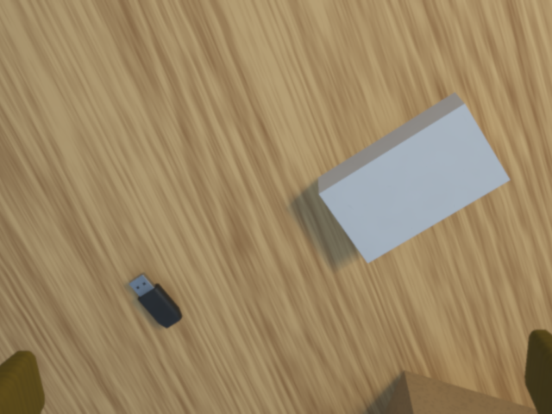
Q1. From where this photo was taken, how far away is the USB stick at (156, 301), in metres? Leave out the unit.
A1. 0.478

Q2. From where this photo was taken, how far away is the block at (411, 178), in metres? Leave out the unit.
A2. 0.419

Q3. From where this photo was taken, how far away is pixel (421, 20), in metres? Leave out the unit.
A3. 0.413

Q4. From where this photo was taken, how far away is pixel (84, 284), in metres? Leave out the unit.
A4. 0.487

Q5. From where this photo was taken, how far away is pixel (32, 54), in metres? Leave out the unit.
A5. 0.430

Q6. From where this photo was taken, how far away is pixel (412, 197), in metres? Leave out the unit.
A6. 0.424

